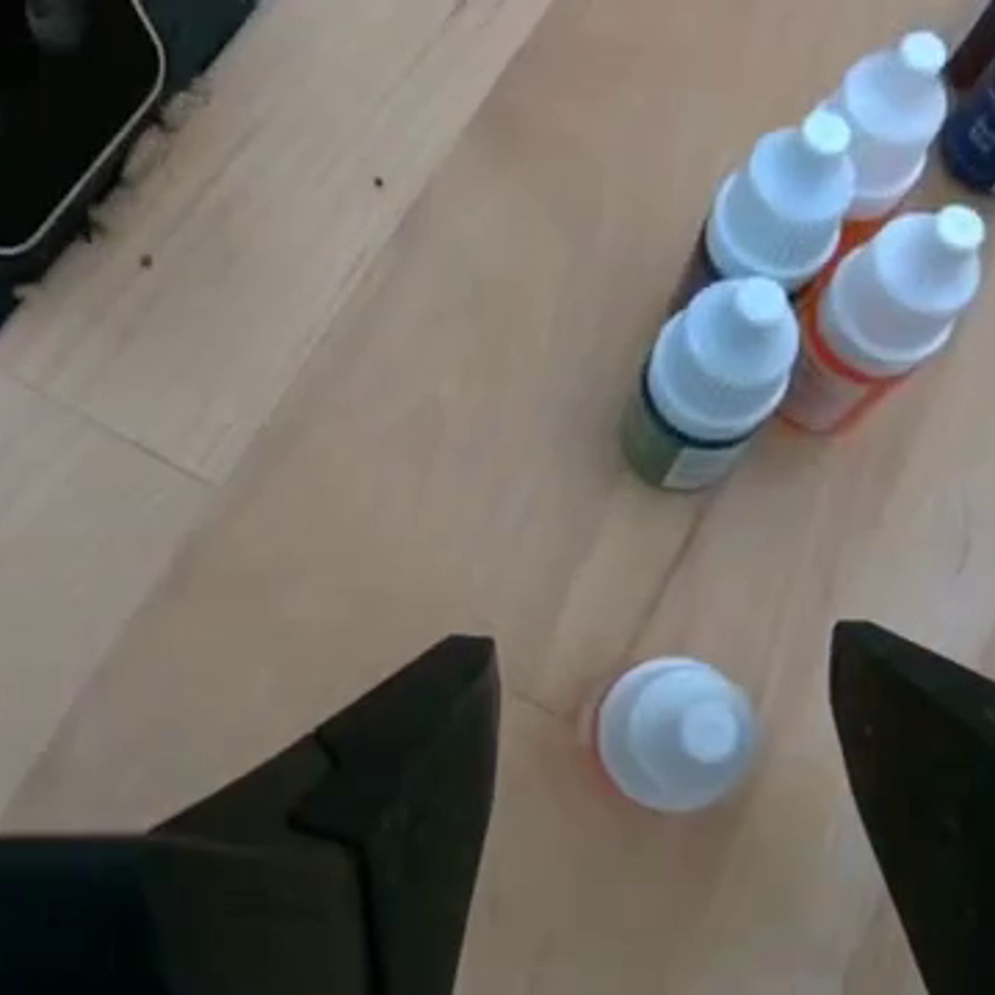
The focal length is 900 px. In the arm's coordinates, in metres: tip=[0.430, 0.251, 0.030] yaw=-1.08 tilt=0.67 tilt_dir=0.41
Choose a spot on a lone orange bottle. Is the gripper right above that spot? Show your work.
Lone orange bottle: at (667, 733)
Spot straight below the gripper: (667, 653)
Error right in the image ≈ -0.003 m
Error up in the image ≈ -0.010 m
Image right, in the arm's axes = (cos(yaw), sin(yaw)) = (cos(-1.08), sin(-1.08)) = (0.471, -0.882)
Image up, in the arm's axes = (-sin(yaw), cos(yaw)) = (0.882, 0.471)
Move = error right × image right + error up × image up = -0.003 × (0.471, -0.882) + (-0.010) × (0.882, 0.471) = (-0.010, -0.002) m
Goal = tip + move = (0.430, 0.251) + (-0.010, -0.002) = (0.420, 0.249) m
Length of the move = √((-0.010)² + (-0.002)²) = 0.010 m
Lined up (within 0.02 m)? 0.010 < 0.02, so yes
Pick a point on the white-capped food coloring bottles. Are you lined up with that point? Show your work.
White-capped food coloring bottles: at (783, 305)
Spot straight below the gripper: (667, 653)
Error right in the image ≈ 0.011 m
Error up in the image ≈ 0.037 m
Image right, in the arm's axes = (cos(yaw), sin(yaw)) = (cos(-1.08), sin(-1.08)) = (0.471, -0.882)
Image up, in the arm's axes = (-sin(yaw), cos(yaw)) = (0.882, 0.471)
Move = error right × image right + error up × image up = 0.011 × (0.471, -0.882) + 0.037 × (0.882, 0.471) = (0.038, 0.008) m
Goal = tip + move = (0.430, 0.251) + (0.038, 0.008) = (0.468, 0.259) m
Length of the move = √(0.038² + 0.008²) = 0.039 m
Lined up (within 0.02 m)? 0.039 ≥ 0.02, so no
